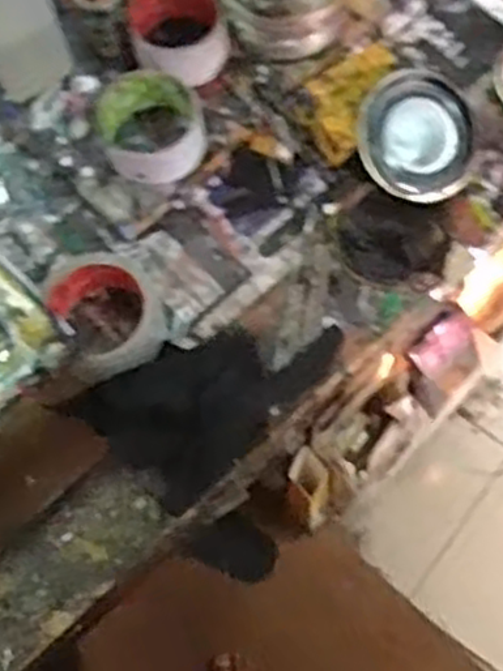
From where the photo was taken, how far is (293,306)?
75.9cm

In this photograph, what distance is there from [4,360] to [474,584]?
41.12 inches

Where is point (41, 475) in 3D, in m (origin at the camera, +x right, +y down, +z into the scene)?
(-0.199, 0.133, 0.893)

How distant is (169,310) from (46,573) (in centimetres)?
22.5

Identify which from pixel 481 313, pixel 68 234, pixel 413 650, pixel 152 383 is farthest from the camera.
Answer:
pixel 413 650

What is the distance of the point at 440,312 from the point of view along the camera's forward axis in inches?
31.81

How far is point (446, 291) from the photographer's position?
2.521ft

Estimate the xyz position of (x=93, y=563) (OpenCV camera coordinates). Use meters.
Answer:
(-0.117, 0.169, 0.694)

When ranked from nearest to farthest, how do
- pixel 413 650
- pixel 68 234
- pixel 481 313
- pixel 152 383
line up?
pixel 152 383
pixel 68 234
pixel 481 313
pixel 413 650

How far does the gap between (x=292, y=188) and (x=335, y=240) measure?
6.2 cm

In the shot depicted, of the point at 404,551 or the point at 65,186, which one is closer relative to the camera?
the point at 65,186

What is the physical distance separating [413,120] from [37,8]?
304 mm

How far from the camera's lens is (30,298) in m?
0.685

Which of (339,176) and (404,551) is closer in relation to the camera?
(339,176)

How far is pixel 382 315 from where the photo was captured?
76.0 centimetres

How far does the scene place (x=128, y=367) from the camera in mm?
712

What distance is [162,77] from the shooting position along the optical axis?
0.781m

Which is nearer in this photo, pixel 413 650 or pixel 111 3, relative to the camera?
pixel 111 3

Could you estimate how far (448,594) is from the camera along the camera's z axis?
1472mm

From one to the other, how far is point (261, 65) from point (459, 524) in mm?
937

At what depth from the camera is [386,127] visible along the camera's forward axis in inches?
29.79

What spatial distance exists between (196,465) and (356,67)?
0.355 m

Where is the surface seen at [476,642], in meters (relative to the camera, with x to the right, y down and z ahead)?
(0.353, 0.483, 1.443)
